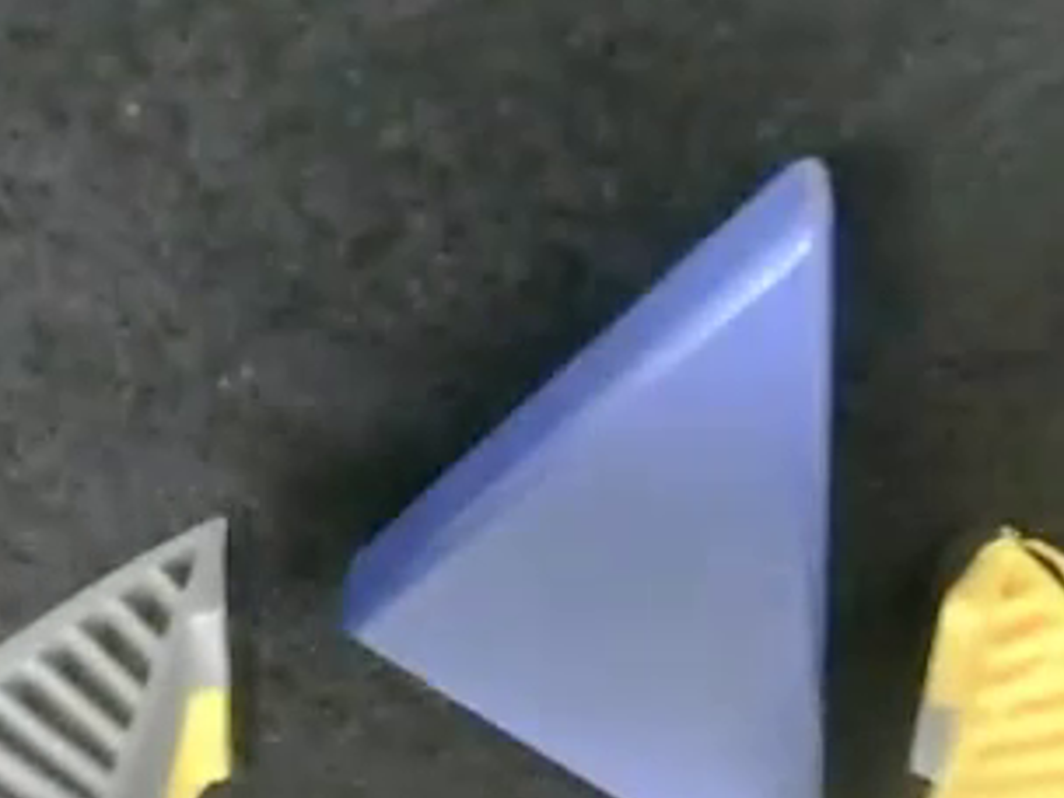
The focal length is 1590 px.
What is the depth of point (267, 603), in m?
0.131
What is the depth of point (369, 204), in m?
0.105
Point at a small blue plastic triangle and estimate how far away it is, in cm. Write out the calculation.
Pixel: (607, 586)
Endpoints: (395, 525), (829, 534)
Size in the image = sqrt((829 - 395)**2 + (534 - 525)**2) = 434 px
True size ~ 3.2 cm
Depth = focal length * true size / size in the image = 1590 * 3.2 / 434 = 11.7 cm
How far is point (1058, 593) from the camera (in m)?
0.109
